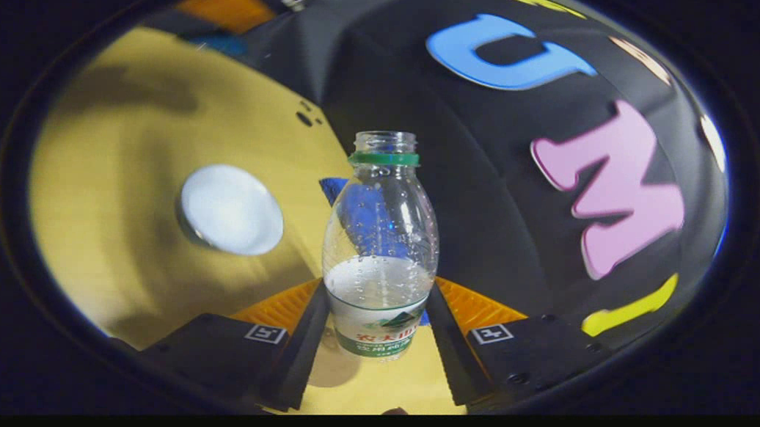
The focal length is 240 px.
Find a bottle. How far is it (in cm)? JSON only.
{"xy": [381, 249], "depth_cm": 11.0}
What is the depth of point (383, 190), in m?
0.11
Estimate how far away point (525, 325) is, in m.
0.07
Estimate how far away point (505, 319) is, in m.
0.09
